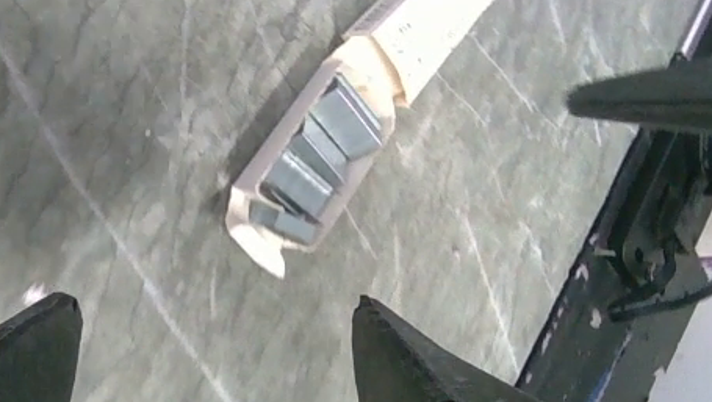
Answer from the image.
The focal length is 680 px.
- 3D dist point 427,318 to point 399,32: 0.12 meters.
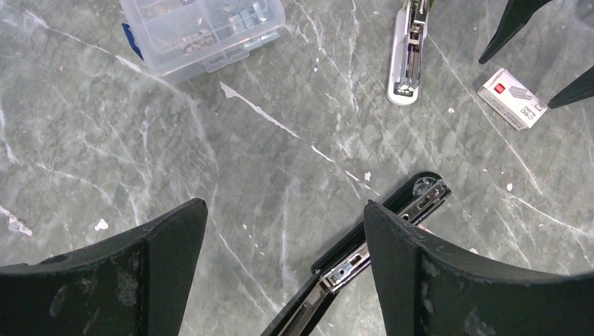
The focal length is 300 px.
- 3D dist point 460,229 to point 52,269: 0.31 meters.
